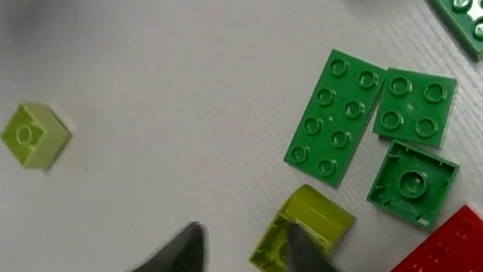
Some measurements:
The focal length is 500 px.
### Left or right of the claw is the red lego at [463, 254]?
right

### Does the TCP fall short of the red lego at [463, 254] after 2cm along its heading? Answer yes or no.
Yes

